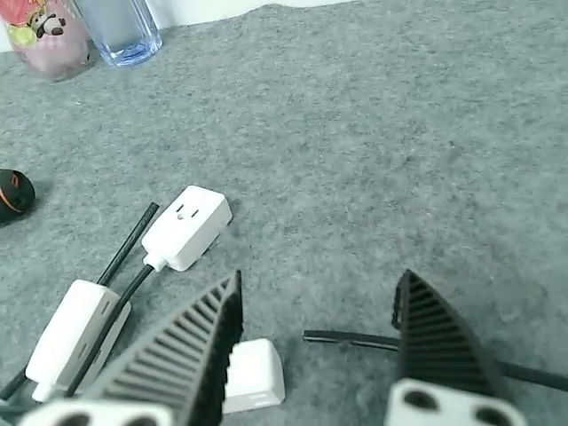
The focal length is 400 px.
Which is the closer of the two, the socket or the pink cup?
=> the socket
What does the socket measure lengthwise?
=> 55 mm
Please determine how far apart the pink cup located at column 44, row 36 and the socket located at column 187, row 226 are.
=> 260 mm
